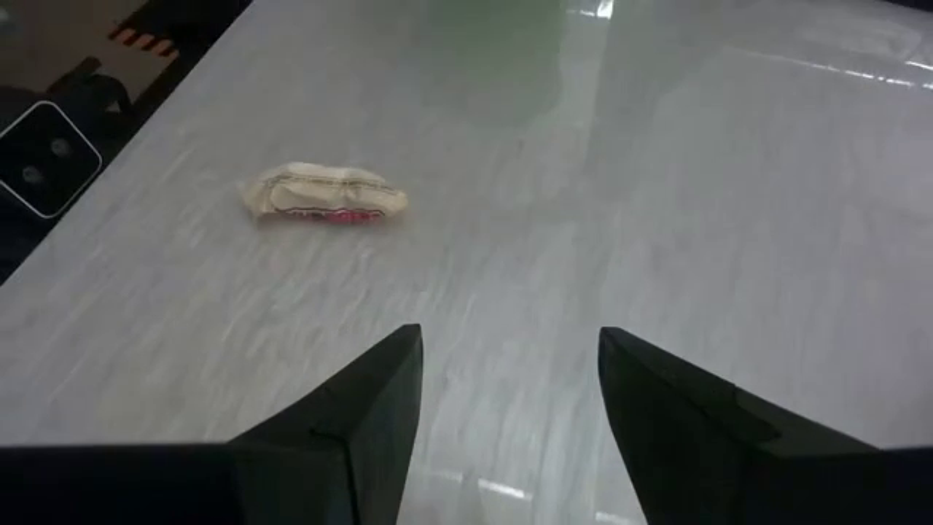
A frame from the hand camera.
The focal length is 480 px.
<question>For my lab report, what is the width of the cream twisted candy near column 299, row 190?</question>
<answer>2.6 centimeters wide.</answer>
<question>What length does the cream twisted candy near column 299, row 190 have?</question>
<answer>I make the cream twisted candy near column 299, row 190 about 7.8 centimeters.</answer>
<question>Quick one: depth of the cream twisted candy near column 299, row 190?</question>
<answer>The camera is 23.0 centimeters from the cream twisted candy near column 299, row 190.</answer>
